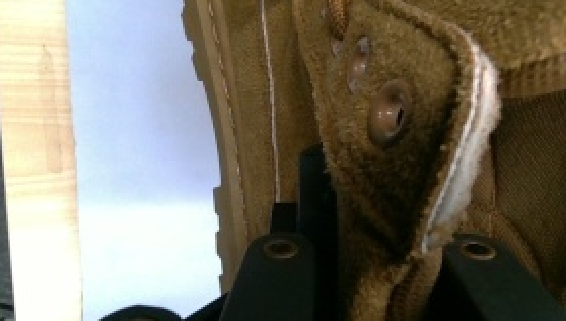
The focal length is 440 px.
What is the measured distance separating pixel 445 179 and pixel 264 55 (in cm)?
9.1

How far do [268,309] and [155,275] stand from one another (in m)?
0.298

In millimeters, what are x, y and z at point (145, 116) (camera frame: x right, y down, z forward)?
(-99, -31, 325)

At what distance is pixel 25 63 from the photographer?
317 millimetres

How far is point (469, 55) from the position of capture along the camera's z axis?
0.192ft

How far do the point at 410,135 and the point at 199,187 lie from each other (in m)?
0.286

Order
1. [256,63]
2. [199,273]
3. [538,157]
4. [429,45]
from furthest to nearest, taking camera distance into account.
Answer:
1. [199,273]
2. [256,63]
3. [538,157]
4. [429,45]

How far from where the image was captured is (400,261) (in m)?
0.065

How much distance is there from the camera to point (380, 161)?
6.8 cm

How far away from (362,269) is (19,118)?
1.053 ft

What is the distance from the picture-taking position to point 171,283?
339 mm

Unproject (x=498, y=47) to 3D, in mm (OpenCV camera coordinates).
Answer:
(32, -17, 63)

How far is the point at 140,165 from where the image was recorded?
0.328m

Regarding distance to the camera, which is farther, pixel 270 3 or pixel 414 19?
pixel 270 3

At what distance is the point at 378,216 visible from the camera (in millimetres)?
68

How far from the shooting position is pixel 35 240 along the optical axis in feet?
1.077

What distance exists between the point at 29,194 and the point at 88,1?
142mm

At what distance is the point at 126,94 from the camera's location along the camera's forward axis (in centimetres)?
32.2

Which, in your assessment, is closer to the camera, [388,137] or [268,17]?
[388,137]

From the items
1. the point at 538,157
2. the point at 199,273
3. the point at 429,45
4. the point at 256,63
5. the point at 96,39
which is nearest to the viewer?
the point at 429,45

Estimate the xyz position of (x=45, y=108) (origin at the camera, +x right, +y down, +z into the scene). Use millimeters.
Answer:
(-167, -36, 322)

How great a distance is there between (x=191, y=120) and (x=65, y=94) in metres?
0.088

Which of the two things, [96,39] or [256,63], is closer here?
[256,63]
